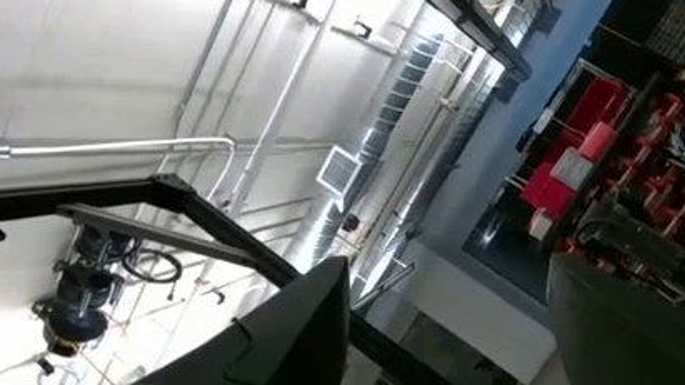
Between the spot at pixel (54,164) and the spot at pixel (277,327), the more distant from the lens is the spot at pixel (54,164).
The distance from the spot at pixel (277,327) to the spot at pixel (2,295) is three hundred six centimetres.
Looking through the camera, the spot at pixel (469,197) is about four hundred ninety-six centimetres away.
